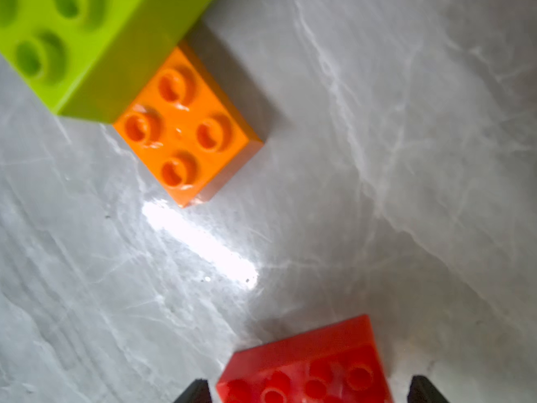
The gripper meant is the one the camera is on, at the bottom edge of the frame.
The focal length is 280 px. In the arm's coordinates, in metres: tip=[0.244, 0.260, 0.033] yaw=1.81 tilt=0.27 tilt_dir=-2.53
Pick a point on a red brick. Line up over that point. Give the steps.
Red brick: pixel (306, 397)
Going straight down, the gripper lands at: (305, 391)
Offset right in the image: about 0.000 m
Offset up in the image: about -0.002 m
Image right, in the arm's axes = (cos(yaw), sin(yaw)) = (cos(1.81), sin(1.81)) = (-0.237, 0.972)
Image up, in the arm's axes = (-sin(yaw), cos(yaw)) = (-0.972, -0.237)
Move = offset right * image right + offset up * image up = 0.000 * (-0.237, 0.972) + (-0.002) * (-0.972, -0.237) = (0.002, 0.000) m
Target = tip + move = (0.244, 0.260) + (0.002, 0.000) = (0.246, 0.260) m
Length of the move = sqrt(0.002^2 + 0.000^2) = 0.002 m
Lined up already (within 0.02 m)? 0.002 < 0.02, so yes
